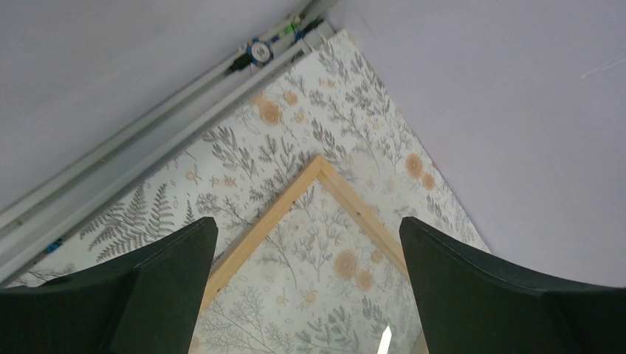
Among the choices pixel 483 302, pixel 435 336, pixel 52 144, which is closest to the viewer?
pixel 483 302

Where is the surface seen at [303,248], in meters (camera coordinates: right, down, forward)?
(-0.014, 0.086, 0.398)

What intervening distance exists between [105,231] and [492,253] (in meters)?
0.632

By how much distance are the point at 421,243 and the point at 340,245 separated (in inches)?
12.28

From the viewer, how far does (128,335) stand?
0.078 m

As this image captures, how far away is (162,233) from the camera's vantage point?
1.051 ft

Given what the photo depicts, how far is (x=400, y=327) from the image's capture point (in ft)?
1.532

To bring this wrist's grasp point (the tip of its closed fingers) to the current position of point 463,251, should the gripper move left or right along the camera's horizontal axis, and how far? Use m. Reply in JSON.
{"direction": "right", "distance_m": 0.048}

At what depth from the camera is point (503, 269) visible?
3.25 inches

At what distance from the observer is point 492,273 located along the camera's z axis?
0.079m

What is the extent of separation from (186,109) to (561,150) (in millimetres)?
459

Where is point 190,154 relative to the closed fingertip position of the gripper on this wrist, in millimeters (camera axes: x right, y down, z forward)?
(-132, -47, 193)

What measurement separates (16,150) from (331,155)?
32.2cm

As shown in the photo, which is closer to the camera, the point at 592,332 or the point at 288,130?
the point at 592,332

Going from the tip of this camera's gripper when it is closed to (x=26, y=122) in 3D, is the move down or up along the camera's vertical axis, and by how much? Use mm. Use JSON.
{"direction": "up", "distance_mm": 63}

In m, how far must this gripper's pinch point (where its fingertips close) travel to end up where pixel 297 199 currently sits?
0.243

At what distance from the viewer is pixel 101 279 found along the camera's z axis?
74 mm

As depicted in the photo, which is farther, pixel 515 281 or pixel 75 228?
pixel 75 228

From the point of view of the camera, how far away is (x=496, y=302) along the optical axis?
0.240 feet

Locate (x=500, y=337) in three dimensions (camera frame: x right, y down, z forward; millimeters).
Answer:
(42, 36, 71)

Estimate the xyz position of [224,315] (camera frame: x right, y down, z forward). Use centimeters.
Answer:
(-9.7, 14.6, 34.2)

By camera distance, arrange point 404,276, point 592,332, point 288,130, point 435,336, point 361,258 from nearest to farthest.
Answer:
point 592,332
point 435,336
point 288,130
point 361,258
point 404,276

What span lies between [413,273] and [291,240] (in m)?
0.272

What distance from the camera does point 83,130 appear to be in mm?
304

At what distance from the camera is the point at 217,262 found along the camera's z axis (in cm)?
34.5

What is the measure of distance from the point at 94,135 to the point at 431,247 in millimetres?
342

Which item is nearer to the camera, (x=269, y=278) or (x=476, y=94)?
(x=269, y=278)
